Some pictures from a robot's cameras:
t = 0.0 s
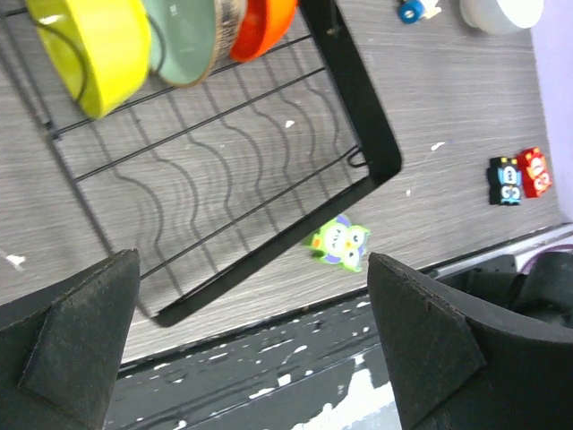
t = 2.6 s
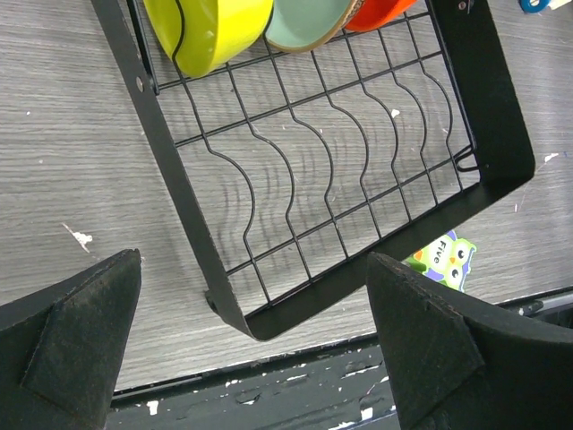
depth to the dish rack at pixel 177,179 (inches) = 8.2
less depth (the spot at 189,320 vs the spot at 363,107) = spot at 189,320
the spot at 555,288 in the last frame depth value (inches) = 18.0
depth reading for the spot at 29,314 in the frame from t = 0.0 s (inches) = 3.2
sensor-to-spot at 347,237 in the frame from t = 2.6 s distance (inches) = 12.7
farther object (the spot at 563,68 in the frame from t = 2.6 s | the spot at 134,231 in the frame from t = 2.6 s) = spot at 563,68 in the frame from t = 2.6 s
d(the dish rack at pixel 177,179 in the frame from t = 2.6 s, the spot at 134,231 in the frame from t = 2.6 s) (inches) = 2.6
